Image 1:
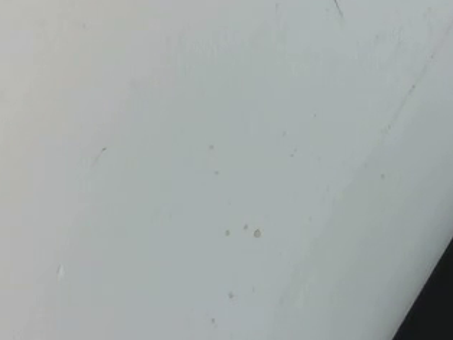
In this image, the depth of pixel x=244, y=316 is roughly 21 inches.
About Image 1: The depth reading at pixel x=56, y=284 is 19 inches.
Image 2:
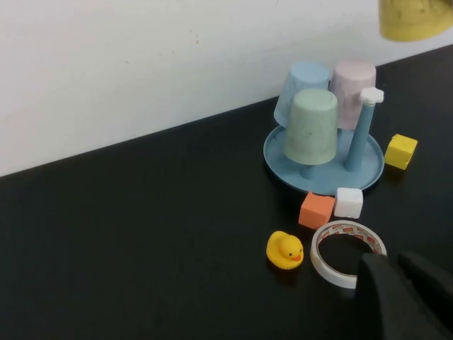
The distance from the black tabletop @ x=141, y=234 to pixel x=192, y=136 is 8 inches.
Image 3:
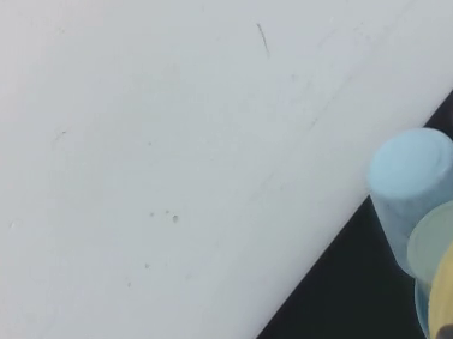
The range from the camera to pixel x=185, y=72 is 21 inches.
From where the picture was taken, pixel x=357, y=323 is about 23 inches away.
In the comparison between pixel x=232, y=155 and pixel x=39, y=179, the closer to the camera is pixel x=39, y=179.
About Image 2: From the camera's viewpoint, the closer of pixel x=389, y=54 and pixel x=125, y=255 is pixel x=125, y=255.
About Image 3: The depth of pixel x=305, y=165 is 24 inches.
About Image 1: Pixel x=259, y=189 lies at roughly 21 inches from the camera.
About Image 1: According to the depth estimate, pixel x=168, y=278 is 20 inches from the camera.
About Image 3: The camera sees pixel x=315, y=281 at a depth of 25 inches.
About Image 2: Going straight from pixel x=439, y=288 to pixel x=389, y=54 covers 37 inches.
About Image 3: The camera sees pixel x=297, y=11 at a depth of 22 inches.
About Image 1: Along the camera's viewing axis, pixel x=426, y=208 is 24 inches out.
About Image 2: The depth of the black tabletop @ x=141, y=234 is 22 inches.
